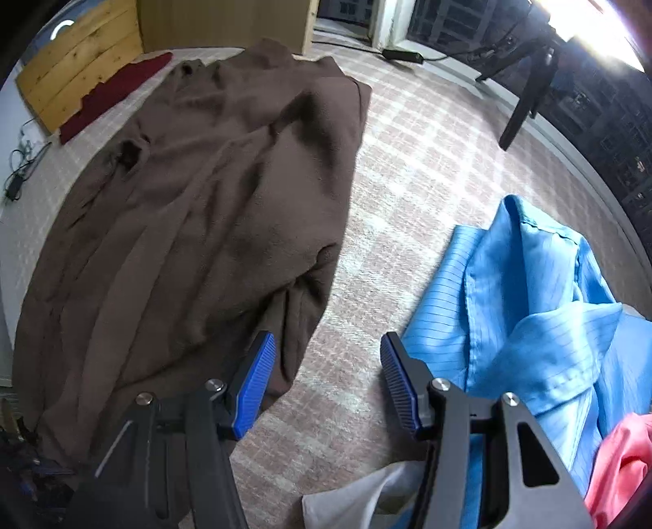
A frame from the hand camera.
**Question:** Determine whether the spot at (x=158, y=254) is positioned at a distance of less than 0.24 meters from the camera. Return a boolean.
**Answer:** True

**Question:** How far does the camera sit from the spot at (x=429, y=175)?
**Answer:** Around 0.165 meters.

